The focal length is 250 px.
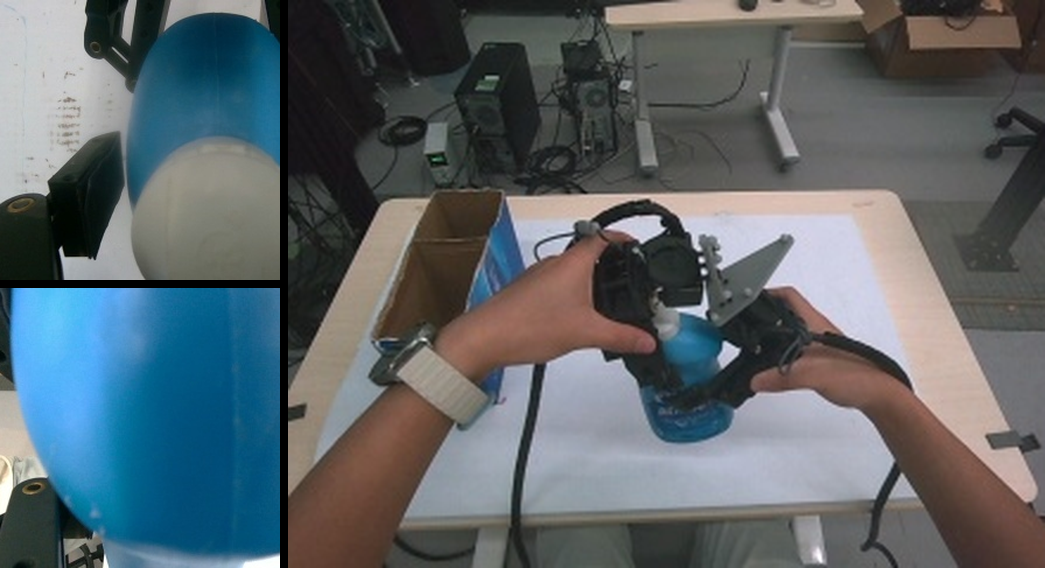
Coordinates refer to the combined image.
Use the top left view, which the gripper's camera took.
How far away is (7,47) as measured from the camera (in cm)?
36.5

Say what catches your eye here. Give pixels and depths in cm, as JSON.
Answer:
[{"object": "white cap", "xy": [223, 215], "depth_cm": 5.0}]

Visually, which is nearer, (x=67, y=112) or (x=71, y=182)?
(x=71, y=182)

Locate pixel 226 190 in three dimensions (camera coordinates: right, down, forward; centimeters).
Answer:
(1.7, 1.0, 4.9)

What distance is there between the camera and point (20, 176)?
1.221 ft

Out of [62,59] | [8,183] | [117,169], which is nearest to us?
[117,169]

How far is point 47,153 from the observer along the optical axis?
0.363 metres

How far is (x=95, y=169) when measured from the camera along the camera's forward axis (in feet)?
0.330

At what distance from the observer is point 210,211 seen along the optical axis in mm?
51

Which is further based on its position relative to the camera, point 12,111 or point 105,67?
point 12,111

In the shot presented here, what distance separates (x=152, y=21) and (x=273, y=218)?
6.8 centimetres

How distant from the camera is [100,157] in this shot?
0.357ft

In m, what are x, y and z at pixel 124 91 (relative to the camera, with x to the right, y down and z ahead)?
(-0.019, -0.063, 0.338)

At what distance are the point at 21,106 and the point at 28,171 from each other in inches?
3.46

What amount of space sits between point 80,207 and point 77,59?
0.294 metres

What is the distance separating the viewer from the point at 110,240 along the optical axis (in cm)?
35.3

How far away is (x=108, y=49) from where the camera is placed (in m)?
0.090

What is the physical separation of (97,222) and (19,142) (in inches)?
12.01
